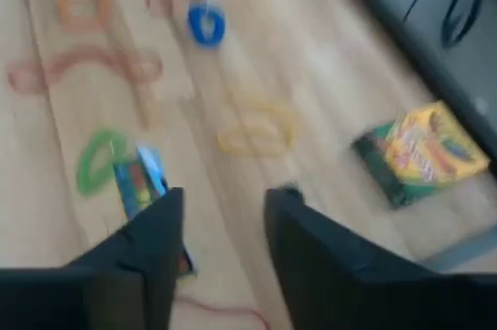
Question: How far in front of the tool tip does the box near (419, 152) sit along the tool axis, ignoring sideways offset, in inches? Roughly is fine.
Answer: 7

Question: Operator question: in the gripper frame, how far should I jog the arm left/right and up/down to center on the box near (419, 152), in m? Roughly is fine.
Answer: 0.19 right and 0.06 down

